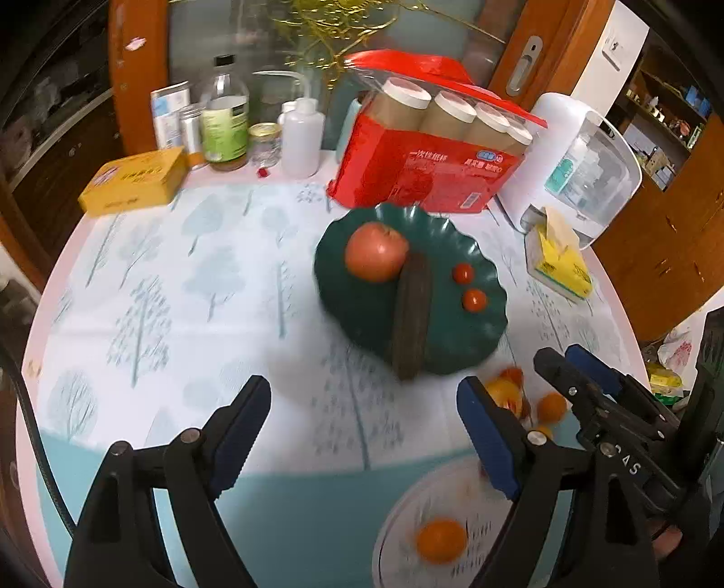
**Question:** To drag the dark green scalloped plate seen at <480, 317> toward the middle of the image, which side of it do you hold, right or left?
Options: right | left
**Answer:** left

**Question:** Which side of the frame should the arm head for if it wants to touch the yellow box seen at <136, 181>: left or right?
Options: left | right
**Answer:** left

